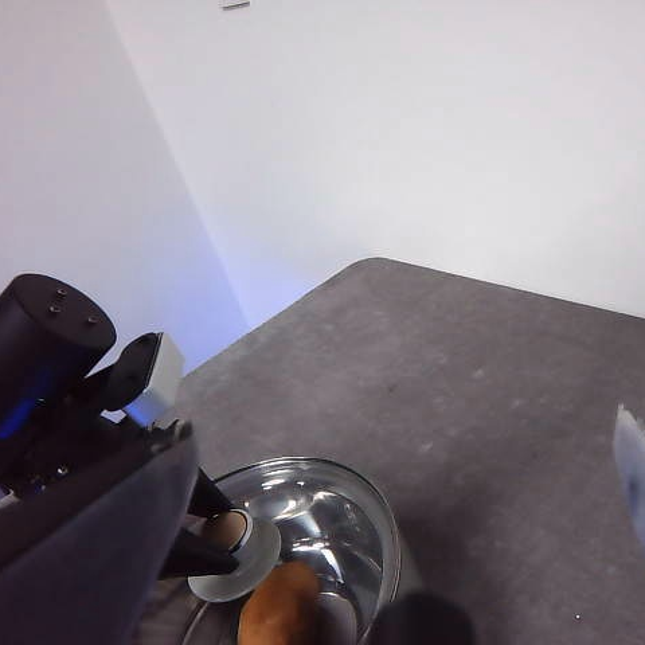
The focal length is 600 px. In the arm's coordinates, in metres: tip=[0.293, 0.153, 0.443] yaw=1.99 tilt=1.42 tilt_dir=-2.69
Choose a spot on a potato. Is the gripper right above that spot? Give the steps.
Potato: at (282, 605)
Going straight down, the gripper lands: below the image
Gap right in the image ≈ -0.150 m
Gap up in the image ≈ 0.199 m
Image right, in the arm's axes = (cos(yaw), sin(yaw)) = (cos(1.99), sin(1.99)) = (-0.407, 0.913)
Image up, in the arm's axes = (-sin(yaw), cos(yaw)) = (-0.913, -0.407)
Move = gap right × image right + gap up × image up = -0.150 × (-0.407, 0.913) + 0.199 × (-0.913, -0.407) = (-0.121, -0.218) m
Goal = tip + move = (0.293, 0.153) + (-0.121, -0.218) = (0.172, -0.065) m
Length of the move = √((-0.121)² + (-0.218)²) = 0.249 m
Lined up (within 0.02 m)? 0.249 ≥ 0.02, so no
